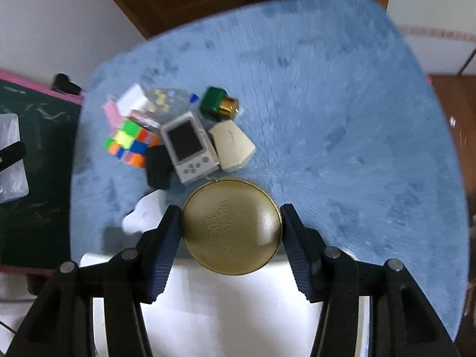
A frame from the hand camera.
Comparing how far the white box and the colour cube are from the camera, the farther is the white box.
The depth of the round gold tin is 10 cm.
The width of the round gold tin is 5 cm.
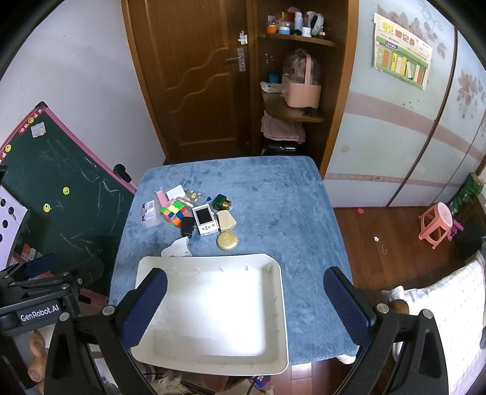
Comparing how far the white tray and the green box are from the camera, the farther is the green box.
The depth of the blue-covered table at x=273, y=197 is 55 cm.
